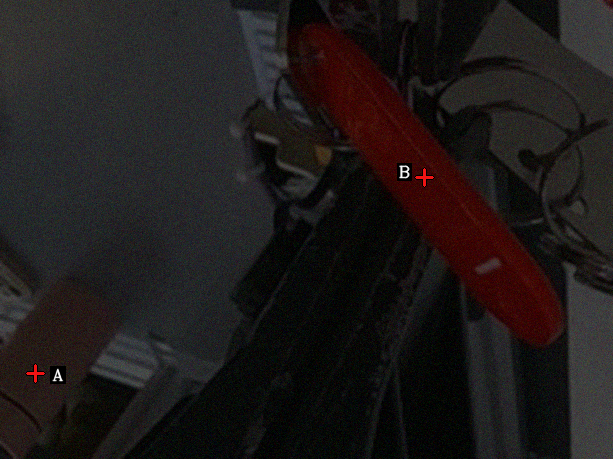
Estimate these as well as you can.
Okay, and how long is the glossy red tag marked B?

52 millimetres

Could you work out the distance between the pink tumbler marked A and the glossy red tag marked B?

685 millimetres

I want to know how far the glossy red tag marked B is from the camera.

135 millimetres

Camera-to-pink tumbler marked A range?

748 millimetres

